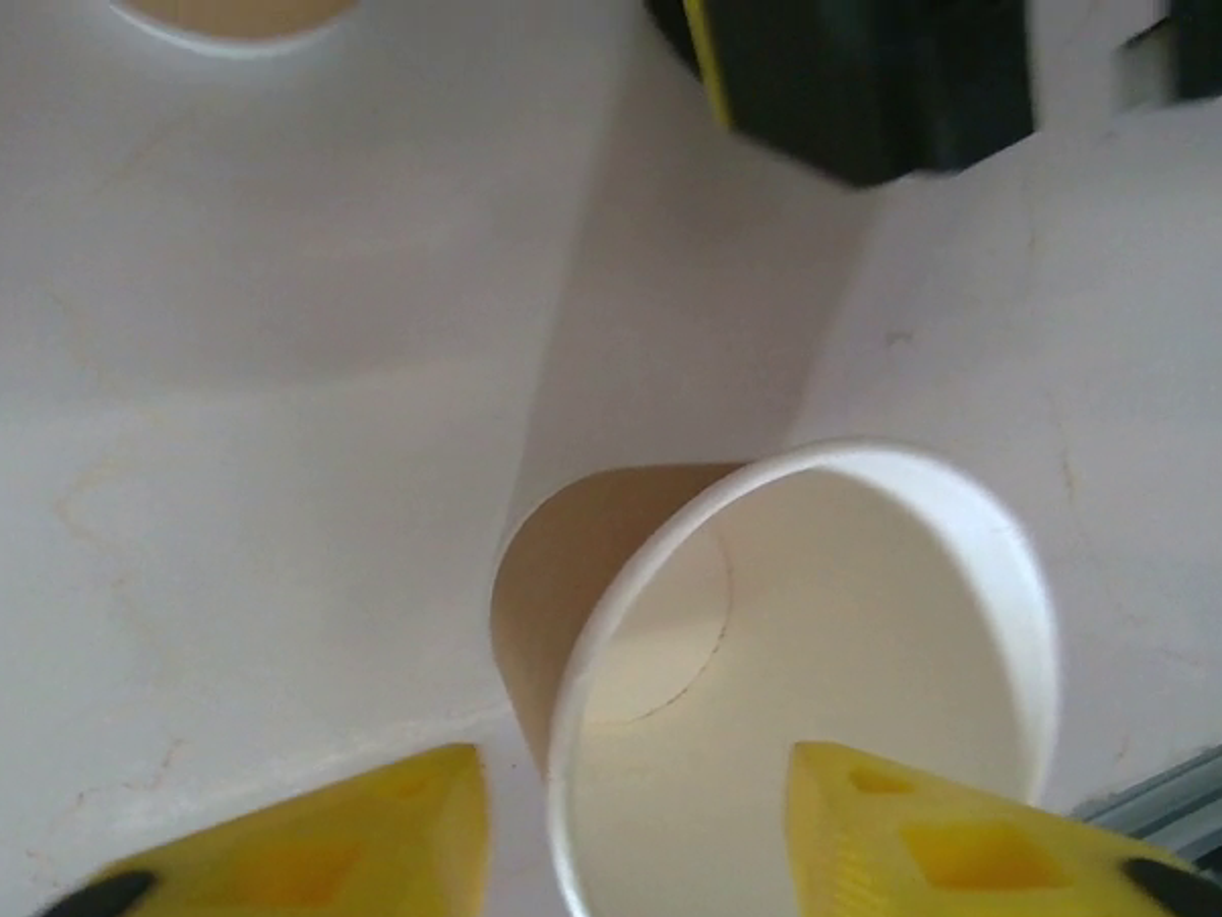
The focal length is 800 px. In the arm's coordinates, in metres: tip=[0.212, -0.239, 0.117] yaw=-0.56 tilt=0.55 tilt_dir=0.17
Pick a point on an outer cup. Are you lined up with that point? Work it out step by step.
Outer cup: at (700, 619)
Where the gripper would land: (457, 606)
Offset right in the image ≈ 0.062 m
Offset up in the image ≈ -0.009 m
Image right, in the arm's axes = (cos(yaw), sin(yaw)) = (cos(-0.56), sin(-0.56)) = (0.847, -0.531)
Image up, in the arm's axes = (-sin(yaw), cos(yaw)) = (0.531, 0.847)
Move = offset right * image right + offset up * image up = 0.062 * (0.847, -0.531) + (-0.009) * (0.531, 0.847) = (0.048, -0.041) m
New position = tip + move = (0.212, -0.239) + (0.048, -0.041) = (0.260, -0.280) m
Length of the move = sqrt(0.048^2 + (-0.041)^2) = 0.063 m
Lined up (within 0.02 m)? 0.063 >= 0.02, so no
